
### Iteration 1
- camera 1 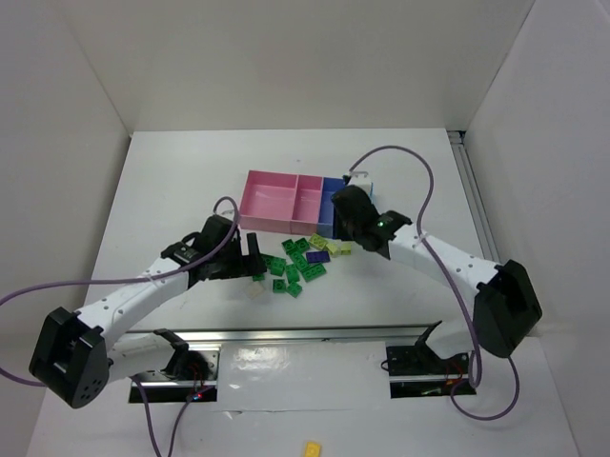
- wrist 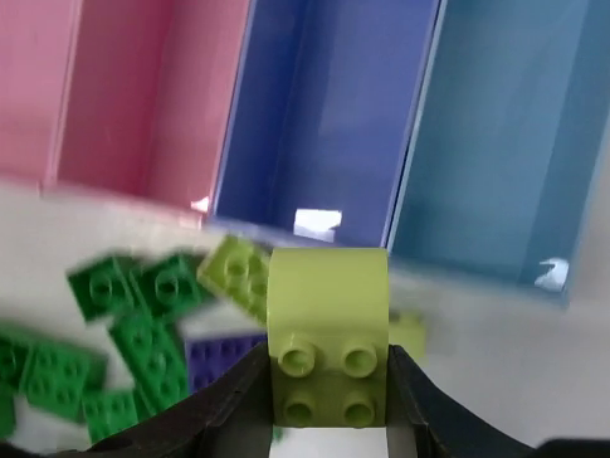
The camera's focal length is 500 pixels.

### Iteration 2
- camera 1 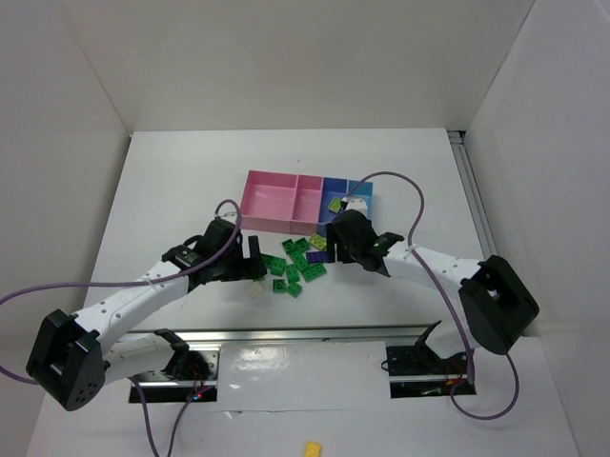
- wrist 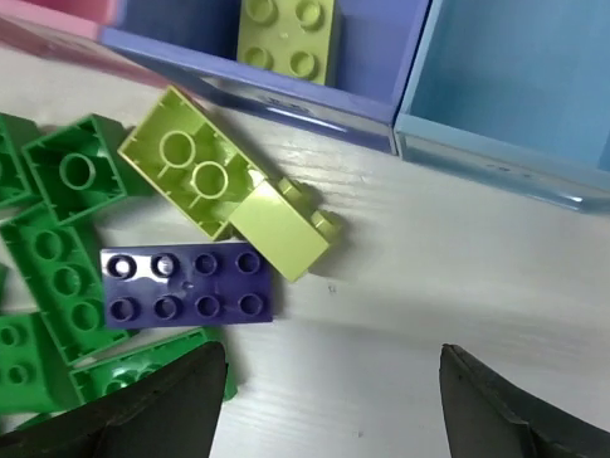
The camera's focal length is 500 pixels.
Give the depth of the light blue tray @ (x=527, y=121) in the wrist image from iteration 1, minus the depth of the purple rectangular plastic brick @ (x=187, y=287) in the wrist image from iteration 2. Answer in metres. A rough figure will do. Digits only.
0.07
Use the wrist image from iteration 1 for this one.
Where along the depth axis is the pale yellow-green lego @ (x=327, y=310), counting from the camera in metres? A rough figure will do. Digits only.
0.13
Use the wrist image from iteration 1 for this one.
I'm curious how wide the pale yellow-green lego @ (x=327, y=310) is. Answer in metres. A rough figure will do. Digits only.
0.03
